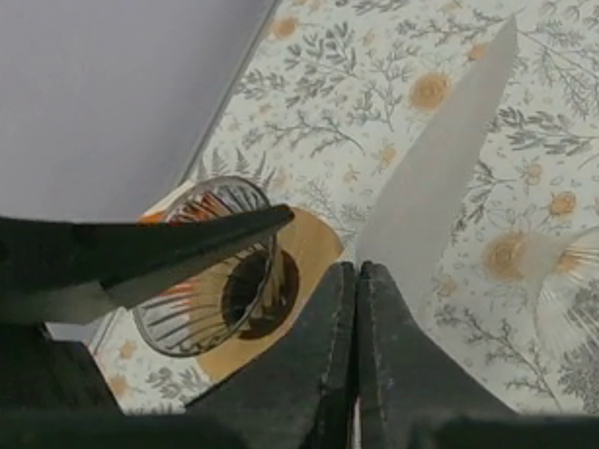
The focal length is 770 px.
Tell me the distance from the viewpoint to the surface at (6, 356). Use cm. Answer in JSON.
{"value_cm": 18.4}
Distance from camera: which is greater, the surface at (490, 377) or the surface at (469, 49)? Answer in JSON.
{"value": "surface at (469, 49)"}
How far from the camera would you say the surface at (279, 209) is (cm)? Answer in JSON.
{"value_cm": 25.0}
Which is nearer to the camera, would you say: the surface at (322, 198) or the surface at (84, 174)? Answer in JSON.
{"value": "surface at (322, 198)"}
